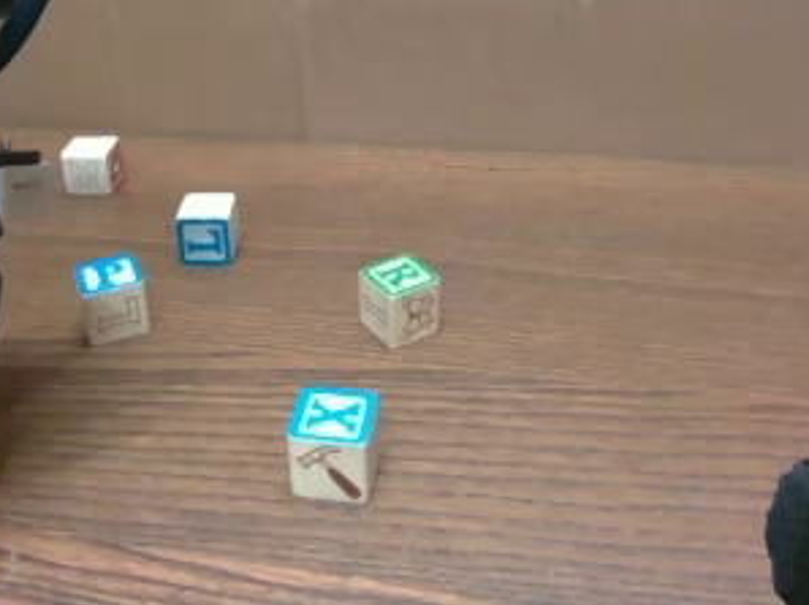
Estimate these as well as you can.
Query: Making a two-panel strip of the cream cube at pixel (397, 280) and the blue X-faced cube at pixel (210, 207) arranged as they are in the photo, which panel goes on the right, the cream cube at pixel (397, 280) or the blue X-faced cube at pixel (210, 207)?
Result: The cream cube
Query: If this photo were mirrored left-to-right, would the blue X-faced cube at pixel (210, 207) appear on the left or right of the cream cube at pixel (397, 280)?
Result: Right
